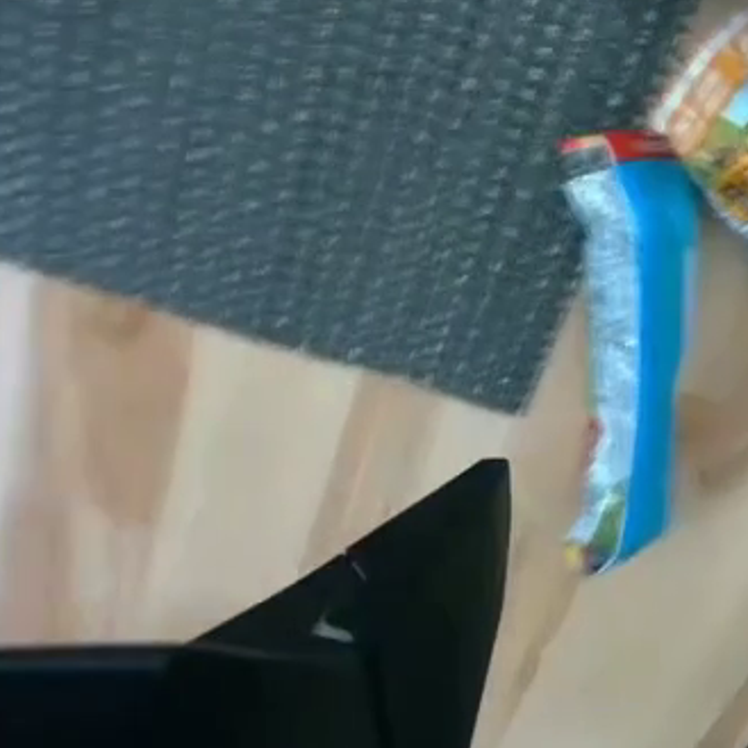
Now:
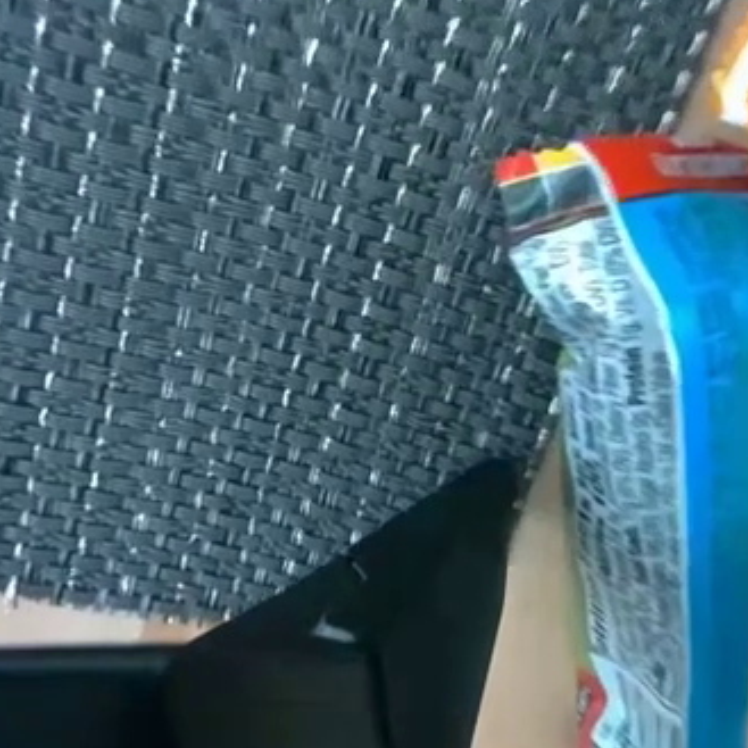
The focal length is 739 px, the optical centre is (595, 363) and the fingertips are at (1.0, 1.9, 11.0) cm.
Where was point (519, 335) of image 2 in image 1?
[562, 226]
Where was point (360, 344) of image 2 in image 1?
[482, 229]
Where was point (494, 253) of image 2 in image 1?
[550, 185]
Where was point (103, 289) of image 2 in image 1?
[362, 194]
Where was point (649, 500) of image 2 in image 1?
[624, 305]
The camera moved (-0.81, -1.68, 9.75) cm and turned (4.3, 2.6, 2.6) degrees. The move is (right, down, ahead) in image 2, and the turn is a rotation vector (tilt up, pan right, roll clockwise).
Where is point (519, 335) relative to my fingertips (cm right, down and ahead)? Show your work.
In image 1: (562, 226)
Lens distortion: small
With the camera's turn undone = (562, 226) rotated by (-4.3, -2.6, -2.6) degrees = (524, 285)
Parallax in y = 285 − 335 = -50 px
Pixels from centre = 285 − 363 = -78 px
Depth = (focal length × move down − pixels from centre × move ahead) ÷ parallax = (739 × (-1.68) − (-78) × 9.75) ÷ (-50) = (-1241.52 − (-760.5)) ÷ (-50) = -481.02 ÷ (-50) = 9.6 cm
Right of the camera = (x − centre x) × depth ÷ focal length = (519 − 595) × 9.6 ÷ 739 = -1.0 cm
Down from the camera = (y − centre y) × depth ÷ focal length = (335 − 363) × 9.6 ÷ 739 = -0.4 cm
Offset = (right, down, depth) − fingertips = (-1.0, -0.4, 9.6) − (1.0, 1.9, 11.0) = (-2.0, -2.3, -1.4) cm
Is that point where the fingertips would close? no
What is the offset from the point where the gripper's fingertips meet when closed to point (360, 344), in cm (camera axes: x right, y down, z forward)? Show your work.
In image 1: (482, 229)
Lens distortion: small
With the camera's turn undone = (482, 229) rotated by (-4.3, -2.6, -2.6) degrees = (444, 291)
Parallax in x = 444 − 360 = 84 px
Pixels from centre = 444 − 595 = -151 px
Depth = (focal length × move right − pixels from centre × move ahead) ÷ parallax = (739 × (-0.81) − (-151) × 9.75) ÷ 84 = (-598.59 − (-1472.25)) ÷ 84 = 873.66 ÷ 84 = 10.4 cm
Right of the camera = (x − centre x) × depth ÷ focal length = (360 − 595) × 10.4 ÷ 739 = -3.3 cm
Down from the camera = (y − centre y) × depth ÷ focal length = (344 − 363) × 10.4 ÷ 739 = -0.3 cm
Offset = (right, down, depth) − fingertips = (-3.3, -0.3, 10.4) − (1.0, 1.9, 11.0) = (-4.3, -2.2, -0.6) cm
Is that point where the fingertips would close? no
